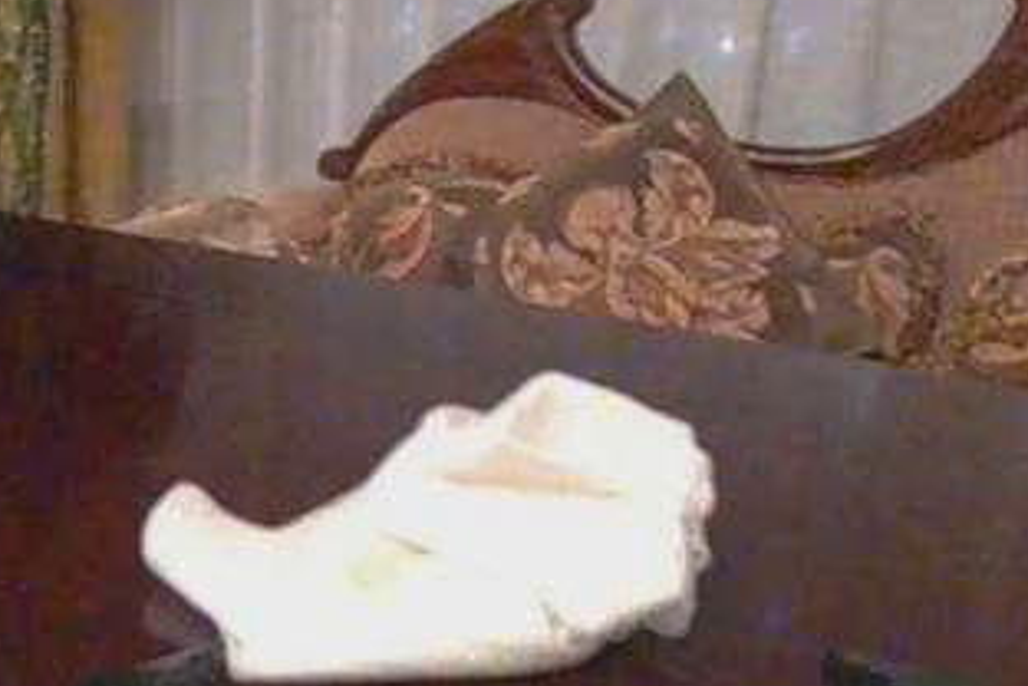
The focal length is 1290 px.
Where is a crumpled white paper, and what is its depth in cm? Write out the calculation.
Location: (446, 535)
Edges: (213, 621), (712, 474)
Size in pixels = √((712 - 213)² + (621 - 474)²) = 520 px
Real size ≈ 9.8 cm
Depth = focal length × real size / size in pixels = 1290 × 9.8 / 520 = 24.3 cm
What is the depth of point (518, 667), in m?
0.220
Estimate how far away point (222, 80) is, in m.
2.645
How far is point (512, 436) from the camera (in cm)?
24.1
